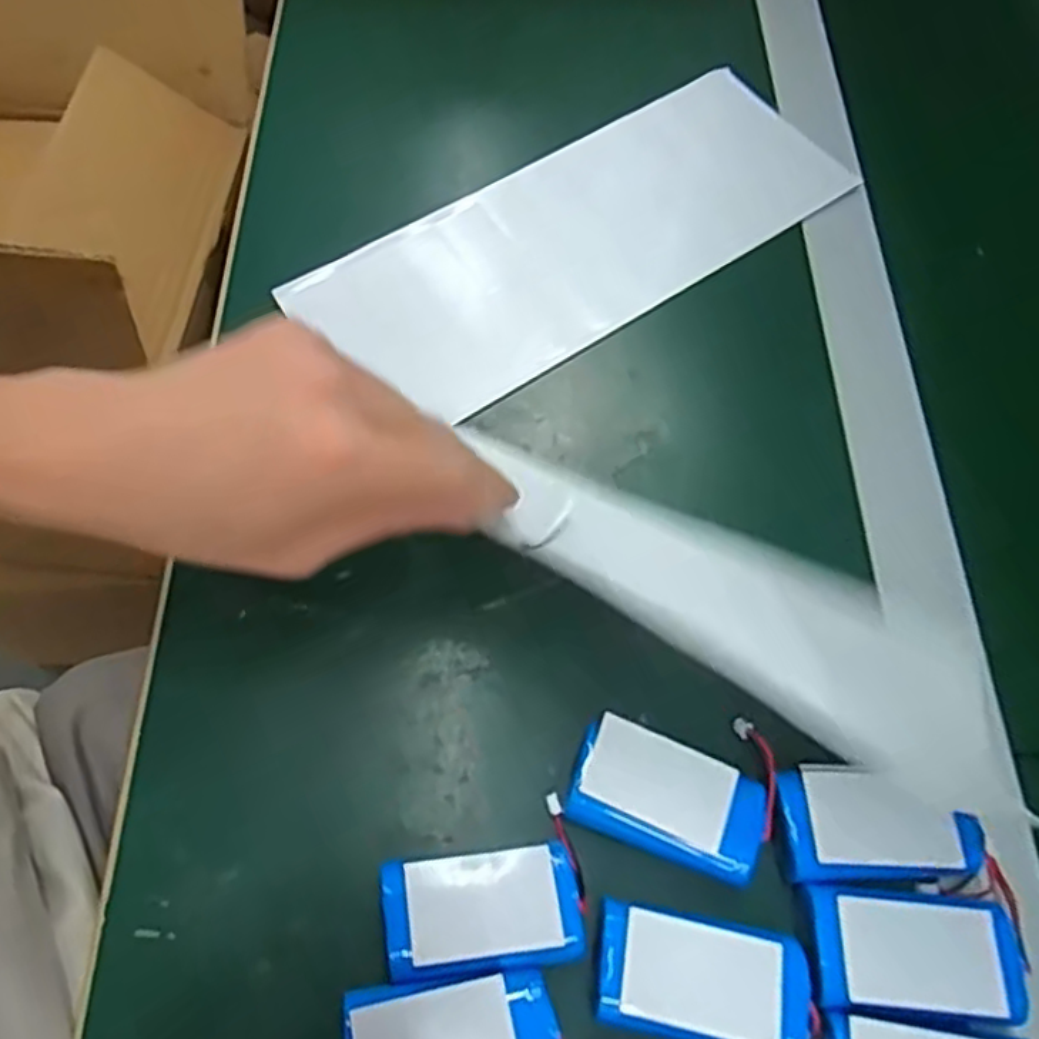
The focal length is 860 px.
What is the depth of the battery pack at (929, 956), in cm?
28.4
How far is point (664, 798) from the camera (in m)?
0.304
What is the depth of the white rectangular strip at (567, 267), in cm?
44.6
